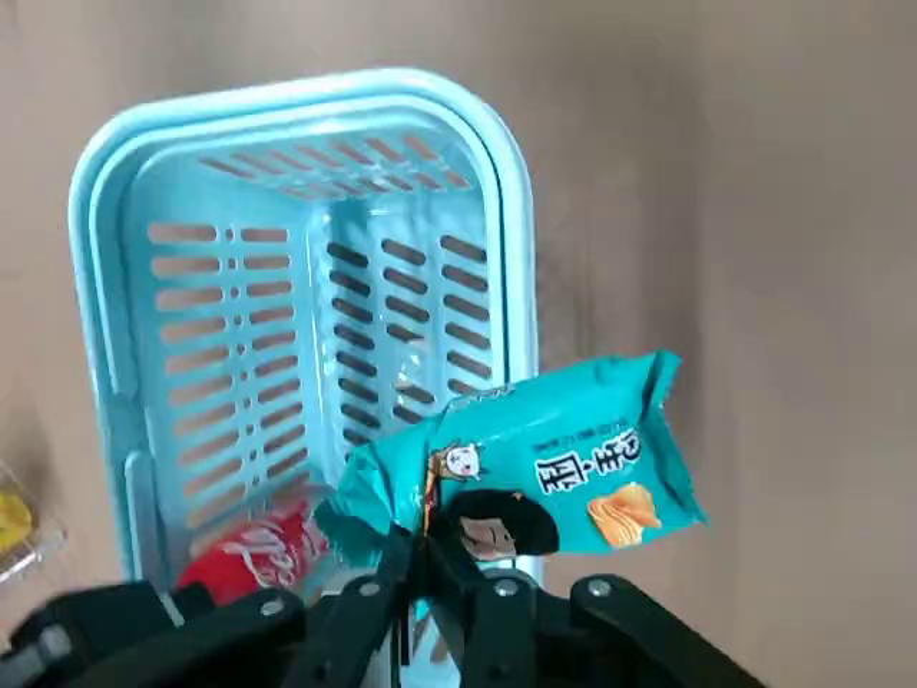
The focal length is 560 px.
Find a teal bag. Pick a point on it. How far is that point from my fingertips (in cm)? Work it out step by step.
Where the fingertips would meet: pixel (430, 540), depth ≈ 15.6 cm
Teal bag: pixel (555, 462), depth ≈ 13.5 cm
Ahead = object depth - fingertip depth = 13.5 - 15.6 = -2.1 cm
Right of the fingertips ≈ 3.2 cm
Down from the fingertips ≈ -2.6 cm
Straight-line distance = √(ahead² + right² + down²) = √((-2.1)² + 3.2² + (-2.6)²) = 4.6 cm
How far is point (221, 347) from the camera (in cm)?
36.3
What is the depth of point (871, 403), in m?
0.364
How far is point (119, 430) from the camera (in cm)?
30.2
